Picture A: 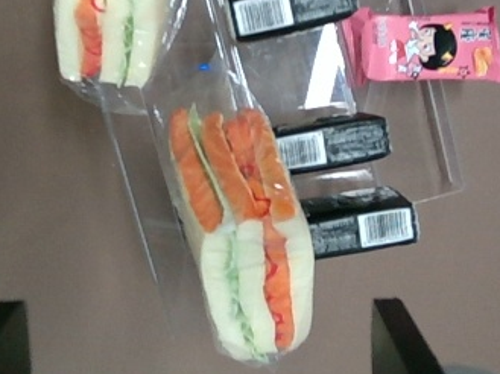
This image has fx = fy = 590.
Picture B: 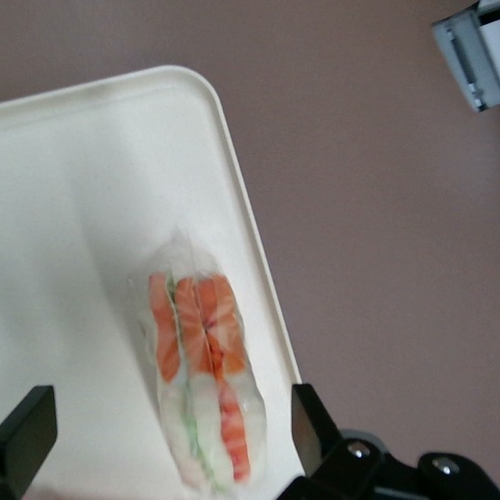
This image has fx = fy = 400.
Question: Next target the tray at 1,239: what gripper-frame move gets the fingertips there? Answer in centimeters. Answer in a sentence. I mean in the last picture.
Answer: I can touch the tray at 1,239 with my fingertips by moving 12.2 centimetres to the left, 4.6 centimetres up and 11.2 centimetres forward.

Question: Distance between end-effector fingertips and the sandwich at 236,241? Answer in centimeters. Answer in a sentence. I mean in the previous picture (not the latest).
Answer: The Euclidean distance from the gripper fingertips to the sandwich at 236,241 is 7.9 centimetres.

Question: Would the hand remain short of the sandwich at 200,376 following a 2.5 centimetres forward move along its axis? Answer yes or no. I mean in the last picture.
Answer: Yes.

